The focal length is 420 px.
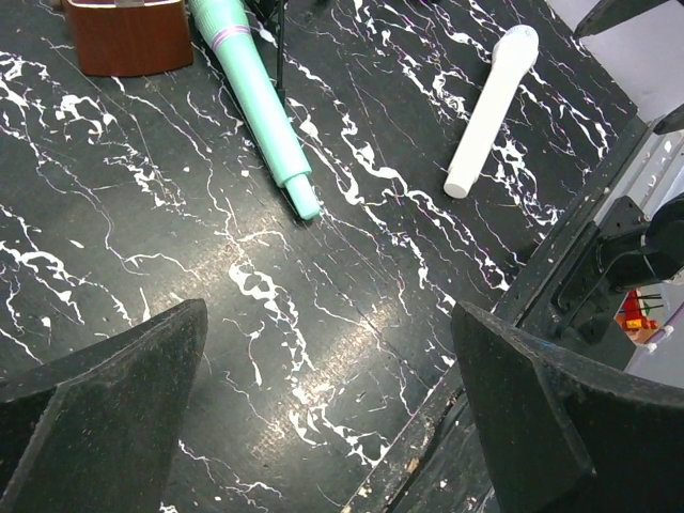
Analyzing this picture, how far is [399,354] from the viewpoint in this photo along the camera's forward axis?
0.375 m

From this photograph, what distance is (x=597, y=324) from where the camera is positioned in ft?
1.486

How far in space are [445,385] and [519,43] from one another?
1.257 feet

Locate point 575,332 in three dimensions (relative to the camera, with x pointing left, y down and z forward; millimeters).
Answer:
(-258, 78, 443)

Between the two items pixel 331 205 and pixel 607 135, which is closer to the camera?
pixel 331 205

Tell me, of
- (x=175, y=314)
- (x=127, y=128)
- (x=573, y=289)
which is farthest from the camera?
(x=573, y=289)

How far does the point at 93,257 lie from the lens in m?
0.313

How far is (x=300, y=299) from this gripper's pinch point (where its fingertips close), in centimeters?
21.0

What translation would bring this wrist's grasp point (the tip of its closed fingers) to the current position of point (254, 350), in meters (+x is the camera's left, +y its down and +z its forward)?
(0.062, 0.054, 0.186)

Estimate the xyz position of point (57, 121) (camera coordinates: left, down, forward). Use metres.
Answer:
(0.220, -0.110, 0.328)

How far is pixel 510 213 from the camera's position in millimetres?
458

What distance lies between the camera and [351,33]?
0.445 metres

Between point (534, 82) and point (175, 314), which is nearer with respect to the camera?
point (175, 314)

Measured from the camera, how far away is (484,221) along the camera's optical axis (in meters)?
0.443

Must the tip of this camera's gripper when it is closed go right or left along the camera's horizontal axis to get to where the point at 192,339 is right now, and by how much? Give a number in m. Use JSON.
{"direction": "left", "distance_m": 0.044}

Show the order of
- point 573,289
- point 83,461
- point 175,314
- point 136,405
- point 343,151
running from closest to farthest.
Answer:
point 83,461 → point 136,405 → point 175,314 → point 343,151 → point 573,289

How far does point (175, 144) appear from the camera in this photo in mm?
355

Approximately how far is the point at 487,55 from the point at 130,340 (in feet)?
1.776

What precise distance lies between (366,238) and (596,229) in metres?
0.302

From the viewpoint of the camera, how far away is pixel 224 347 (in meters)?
0.328

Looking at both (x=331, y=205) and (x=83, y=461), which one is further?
(x=331, y=205)

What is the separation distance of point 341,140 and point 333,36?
121 millimetres

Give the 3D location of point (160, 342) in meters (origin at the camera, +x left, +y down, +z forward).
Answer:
(0.046, 0.022, 0.110)

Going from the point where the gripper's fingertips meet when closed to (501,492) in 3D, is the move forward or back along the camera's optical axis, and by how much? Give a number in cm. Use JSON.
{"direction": "back", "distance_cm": 4.2}

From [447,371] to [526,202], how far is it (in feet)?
0.714

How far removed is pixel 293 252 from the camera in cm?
36.5

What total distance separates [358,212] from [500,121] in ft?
0.635
